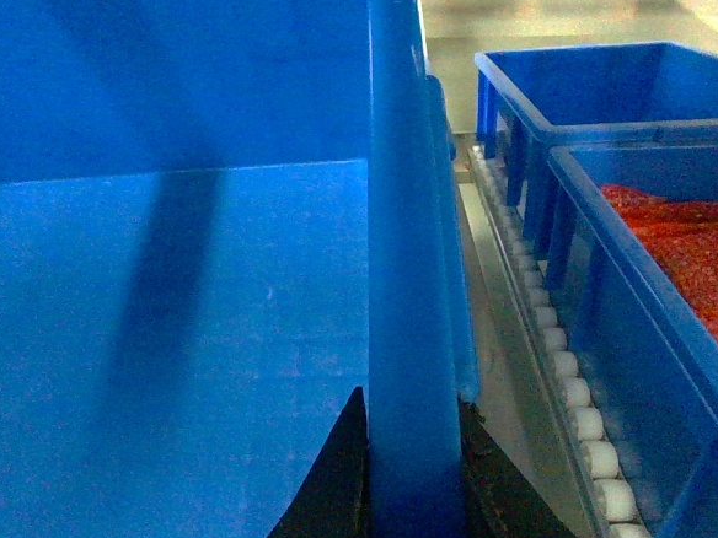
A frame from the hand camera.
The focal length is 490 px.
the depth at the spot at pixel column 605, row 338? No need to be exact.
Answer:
41 centimeters
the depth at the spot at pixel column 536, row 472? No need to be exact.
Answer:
41 centimeters
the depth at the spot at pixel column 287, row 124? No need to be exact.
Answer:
31 centimeters
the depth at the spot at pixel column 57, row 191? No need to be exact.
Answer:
34 centimeters
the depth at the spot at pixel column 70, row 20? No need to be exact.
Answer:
25 centimeters
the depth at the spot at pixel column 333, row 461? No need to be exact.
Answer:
8 centimeters
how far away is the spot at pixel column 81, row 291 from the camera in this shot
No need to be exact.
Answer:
30 centimeters
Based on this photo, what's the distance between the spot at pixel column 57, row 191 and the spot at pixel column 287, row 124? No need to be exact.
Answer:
17 centimeters
